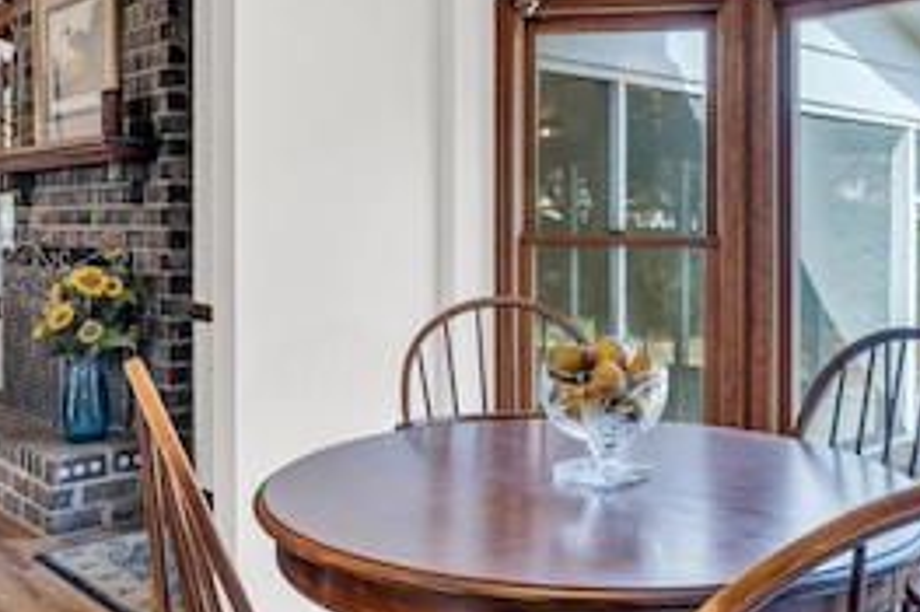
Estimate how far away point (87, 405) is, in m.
4.578
